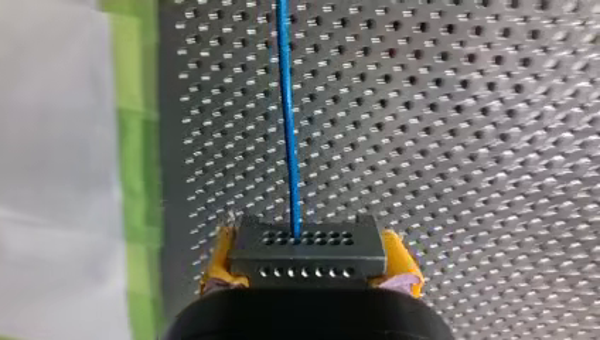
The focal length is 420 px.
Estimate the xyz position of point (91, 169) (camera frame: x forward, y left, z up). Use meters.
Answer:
(0.434, 0.214, 0.013)

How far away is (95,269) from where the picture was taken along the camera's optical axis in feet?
1.62

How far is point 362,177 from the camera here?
386 mm

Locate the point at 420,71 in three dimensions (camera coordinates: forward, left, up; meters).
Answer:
(0.337, -0.094, 0.087)

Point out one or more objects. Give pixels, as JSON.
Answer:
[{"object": "black connector", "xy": [307, 254]}]

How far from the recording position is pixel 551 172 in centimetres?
35.6

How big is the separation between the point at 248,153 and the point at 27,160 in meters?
0.25

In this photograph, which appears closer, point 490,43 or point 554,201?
point 490,43

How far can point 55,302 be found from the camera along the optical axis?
0.54m

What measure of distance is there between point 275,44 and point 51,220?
12.92 inches

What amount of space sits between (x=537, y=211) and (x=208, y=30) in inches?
12.59

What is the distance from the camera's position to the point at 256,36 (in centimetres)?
34.4

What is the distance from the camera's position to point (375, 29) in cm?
32.8

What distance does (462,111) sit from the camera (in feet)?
1.14

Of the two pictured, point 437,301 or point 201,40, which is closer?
point 201,40

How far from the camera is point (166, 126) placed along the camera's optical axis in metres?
0.39

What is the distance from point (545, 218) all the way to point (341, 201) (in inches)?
7.04

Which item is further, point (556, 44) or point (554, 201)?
point (554, 201)
